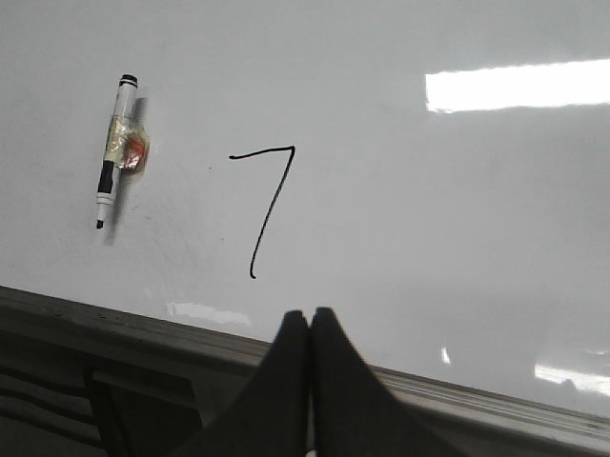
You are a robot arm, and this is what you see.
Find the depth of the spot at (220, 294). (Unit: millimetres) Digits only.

360

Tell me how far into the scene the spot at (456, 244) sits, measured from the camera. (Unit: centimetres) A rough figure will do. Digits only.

30

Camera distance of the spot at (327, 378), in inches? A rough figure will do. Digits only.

3

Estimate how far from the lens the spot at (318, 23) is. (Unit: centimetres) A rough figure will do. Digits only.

39

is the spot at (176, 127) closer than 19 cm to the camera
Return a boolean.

False

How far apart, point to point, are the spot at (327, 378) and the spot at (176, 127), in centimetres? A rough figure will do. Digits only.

38

